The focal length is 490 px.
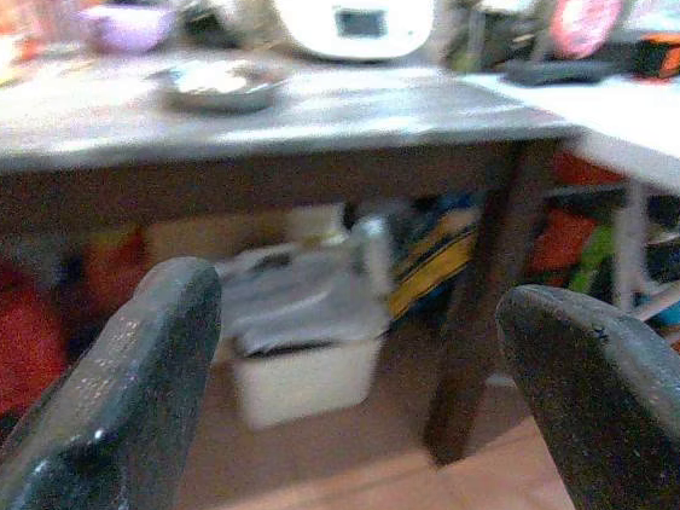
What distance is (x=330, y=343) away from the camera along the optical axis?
1.002m

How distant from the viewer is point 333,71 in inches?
32.46

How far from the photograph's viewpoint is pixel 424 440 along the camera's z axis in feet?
3.387

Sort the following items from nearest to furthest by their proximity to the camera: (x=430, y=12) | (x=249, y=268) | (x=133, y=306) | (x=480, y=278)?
(x=133, y=306) < (x=480, y=278) < (x=430, y=12) < (x=249, y=268)

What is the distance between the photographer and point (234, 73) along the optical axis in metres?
0.638

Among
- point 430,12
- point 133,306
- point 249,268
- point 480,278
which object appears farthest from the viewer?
point 249,268

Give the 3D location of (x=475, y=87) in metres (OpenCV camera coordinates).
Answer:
(0.218, -0.269, 0.793)

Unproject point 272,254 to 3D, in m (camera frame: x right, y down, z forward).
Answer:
(-0.148, -0.001, 1.074)

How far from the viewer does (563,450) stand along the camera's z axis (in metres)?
0.082

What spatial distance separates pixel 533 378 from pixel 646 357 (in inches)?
1.00

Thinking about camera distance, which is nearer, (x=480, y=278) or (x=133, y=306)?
(x=133, y=306)

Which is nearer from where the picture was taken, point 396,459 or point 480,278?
point 480,278

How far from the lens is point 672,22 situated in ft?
3.419

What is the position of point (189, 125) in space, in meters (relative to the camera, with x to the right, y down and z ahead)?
(-0.160, -0.138, 0.519)

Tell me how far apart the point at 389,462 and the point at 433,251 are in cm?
45.1

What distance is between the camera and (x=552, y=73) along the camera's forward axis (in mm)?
855

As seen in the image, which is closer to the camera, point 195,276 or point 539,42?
point 195,276

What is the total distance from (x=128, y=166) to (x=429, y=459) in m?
0.856

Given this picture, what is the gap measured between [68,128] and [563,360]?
53.1 centimetres

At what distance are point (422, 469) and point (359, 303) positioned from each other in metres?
0.363

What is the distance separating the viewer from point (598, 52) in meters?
1.027

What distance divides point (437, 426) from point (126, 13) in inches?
38.41

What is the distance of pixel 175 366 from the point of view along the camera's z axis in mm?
72
